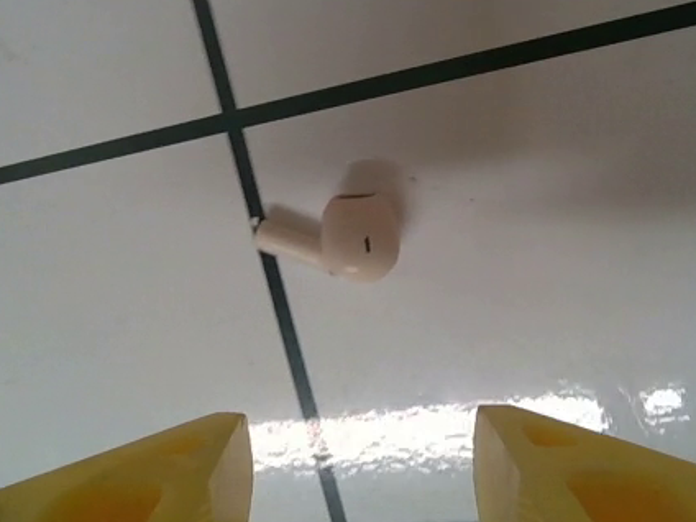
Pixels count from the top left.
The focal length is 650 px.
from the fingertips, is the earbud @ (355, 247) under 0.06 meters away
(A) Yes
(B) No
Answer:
A
